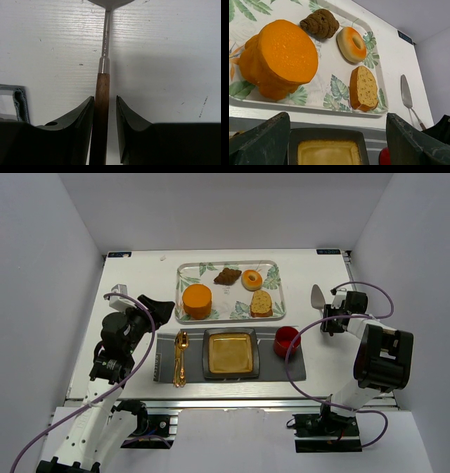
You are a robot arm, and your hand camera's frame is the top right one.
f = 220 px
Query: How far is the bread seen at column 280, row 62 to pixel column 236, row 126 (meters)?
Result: It's about 0.122 meters.
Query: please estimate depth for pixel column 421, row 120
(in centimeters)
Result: The camera is 76.3 centimeters from pixel column 421, row 120.
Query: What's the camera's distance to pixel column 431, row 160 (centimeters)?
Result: It's roughly 7.0 centimeters from the lens.
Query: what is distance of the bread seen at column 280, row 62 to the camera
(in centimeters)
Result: It's roughly 33.9 centimeters from the lens.
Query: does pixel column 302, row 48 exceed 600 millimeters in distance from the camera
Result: nope
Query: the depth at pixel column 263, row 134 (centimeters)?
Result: Depth: 10.1 centimeters.
